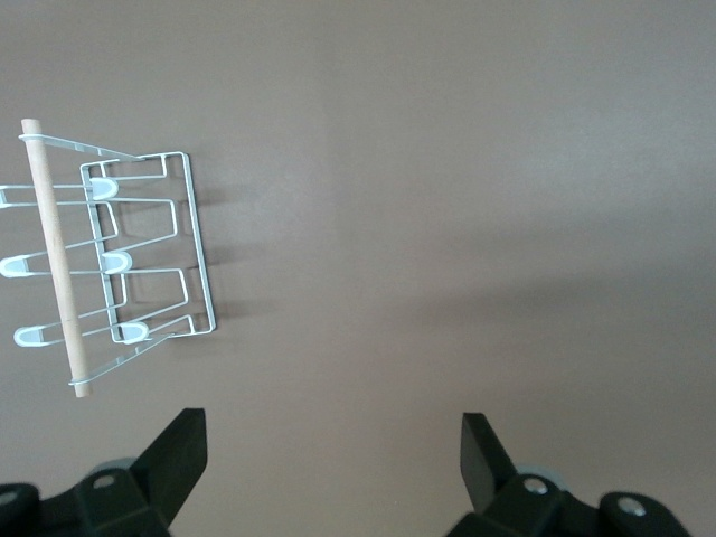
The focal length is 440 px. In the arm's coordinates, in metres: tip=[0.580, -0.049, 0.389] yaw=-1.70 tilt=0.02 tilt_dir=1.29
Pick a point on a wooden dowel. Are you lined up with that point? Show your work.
Wooden dowel: pixel (30, 125)
Going straight down, the gripper lands at: (360, 296)
Error right in the image: about -0.273 m
Error up in the image: about 0.173 m
Image right, in the arm's axes = (cos(yaw), sin(yaw)) = (cos(-1.70), sin(-1.70)) = (-0.129, -0.992)
Image up, in the arm's axes = (-sin(yaw), cos(yaw)) = (0.992, -0.129)
Move = error right * image right + error up * image up = -0.273 * (-0.129, -0.992) + 0.173 * (0.992, -0.129) = (0.207, 0.248) m
New position = tip + move = (0.580, -0.049) + (0.207, 0.248) = (0.787, 0.199) m
Distance to move = sqrt(0.207^2 + 0.248^2) = 0.323 m
Lined up (within 0.02 m)? 0.323 >= 0.02, so no
